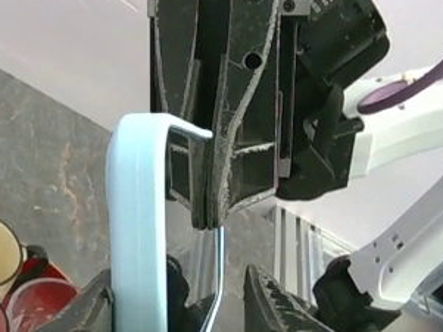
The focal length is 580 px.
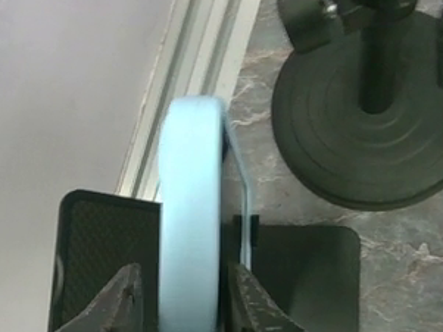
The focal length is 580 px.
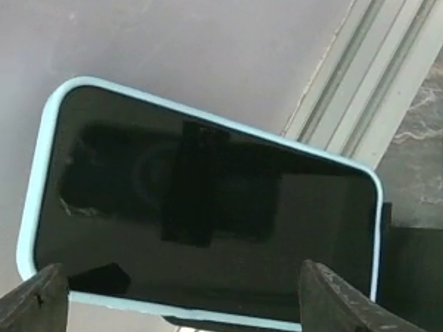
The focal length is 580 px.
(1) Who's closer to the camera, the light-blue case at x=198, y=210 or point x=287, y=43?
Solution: The light-blue case at x=198, y=210
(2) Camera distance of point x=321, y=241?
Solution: Roughly 24.4 cm
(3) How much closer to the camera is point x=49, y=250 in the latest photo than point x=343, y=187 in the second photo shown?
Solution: 12.0 cm
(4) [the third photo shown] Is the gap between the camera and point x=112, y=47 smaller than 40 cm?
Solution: Yes
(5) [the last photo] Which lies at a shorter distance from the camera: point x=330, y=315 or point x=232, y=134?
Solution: Point x=330, y=315
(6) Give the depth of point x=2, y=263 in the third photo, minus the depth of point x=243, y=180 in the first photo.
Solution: -4.9 cm
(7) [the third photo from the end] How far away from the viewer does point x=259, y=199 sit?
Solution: Roughly 27.2 cm
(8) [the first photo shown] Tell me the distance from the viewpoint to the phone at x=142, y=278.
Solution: Roughly 12.3 cm
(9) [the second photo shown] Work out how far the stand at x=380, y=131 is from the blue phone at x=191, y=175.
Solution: Roughly 20.4 cm
